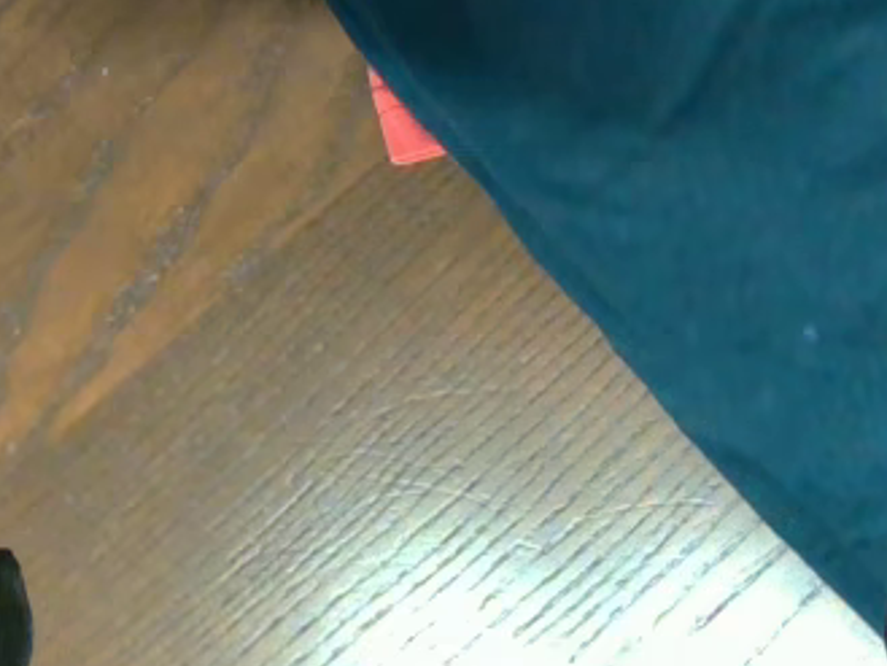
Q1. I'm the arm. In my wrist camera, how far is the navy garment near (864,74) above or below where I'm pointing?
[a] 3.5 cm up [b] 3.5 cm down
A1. [a] 3.5 cm up

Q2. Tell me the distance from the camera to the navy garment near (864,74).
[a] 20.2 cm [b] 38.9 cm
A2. [a] 20.2 cm

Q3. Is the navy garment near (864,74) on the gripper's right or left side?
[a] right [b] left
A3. [a] right

